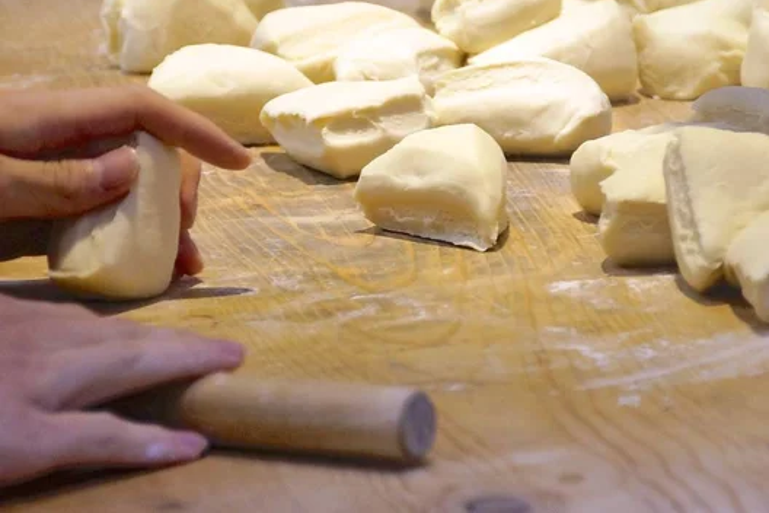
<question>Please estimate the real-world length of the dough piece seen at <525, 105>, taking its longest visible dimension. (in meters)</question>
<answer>0.086</answer>
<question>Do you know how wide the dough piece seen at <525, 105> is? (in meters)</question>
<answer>0.047</answer>
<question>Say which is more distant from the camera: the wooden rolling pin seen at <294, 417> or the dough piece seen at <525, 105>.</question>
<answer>dough piece</answer>
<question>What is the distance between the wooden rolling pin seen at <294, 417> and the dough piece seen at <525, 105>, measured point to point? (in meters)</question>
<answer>0.340</answer>
